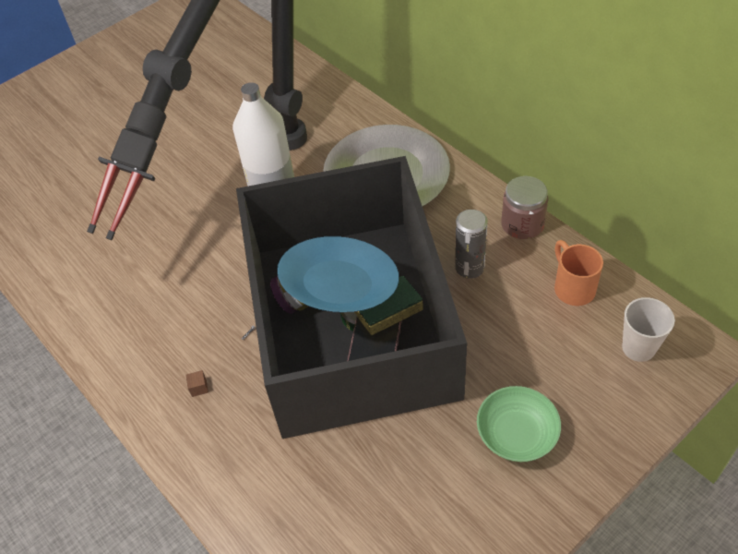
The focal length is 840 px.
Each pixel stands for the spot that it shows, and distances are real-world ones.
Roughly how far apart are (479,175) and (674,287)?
524 mm

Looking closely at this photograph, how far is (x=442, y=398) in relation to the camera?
4.409 feet

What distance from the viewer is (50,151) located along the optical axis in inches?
70.41

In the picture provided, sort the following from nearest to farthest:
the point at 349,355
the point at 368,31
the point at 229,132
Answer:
the point at 349,355 < the point at 229,132 < the point at 368,31

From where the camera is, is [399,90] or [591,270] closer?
[591,270]

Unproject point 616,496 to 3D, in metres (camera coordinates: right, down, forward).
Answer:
(0.368, 0.325, 1.250)

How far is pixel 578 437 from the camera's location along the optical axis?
51.61 inches

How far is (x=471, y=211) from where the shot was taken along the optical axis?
1.429m

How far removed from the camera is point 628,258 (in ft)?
6.203

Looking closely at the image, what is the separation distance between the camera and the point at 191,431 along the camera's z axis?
1.362m

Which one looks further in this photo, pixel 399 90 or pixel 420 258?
pixel 399 90

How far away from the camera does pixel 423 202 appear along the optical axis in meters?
1.608

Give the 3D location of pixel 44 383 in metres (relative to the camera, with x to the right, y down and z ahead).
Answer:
(-0.955, 0.314, 2.480)

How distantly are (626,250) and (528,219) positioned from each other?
0.475m

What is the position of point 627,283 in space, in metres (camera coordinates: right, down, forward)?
(0.456, 0.011, 1.482)

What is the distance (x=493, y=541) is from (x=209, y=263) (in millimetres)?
720

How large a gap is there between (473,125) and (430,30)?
0.821ft

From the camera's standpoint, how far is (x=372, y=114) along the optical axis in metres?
1.793

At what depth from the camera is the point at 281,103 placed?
1.648 meters

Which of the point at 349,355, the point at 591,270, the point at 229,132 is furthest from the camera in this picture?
the point at 229,132

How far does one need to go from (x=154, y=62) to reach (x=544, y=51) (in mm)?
795

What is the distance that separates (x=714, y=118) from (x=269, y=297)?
0.847 meters

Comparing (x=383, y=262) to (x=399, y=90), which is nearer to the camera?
(x=383, y=262)
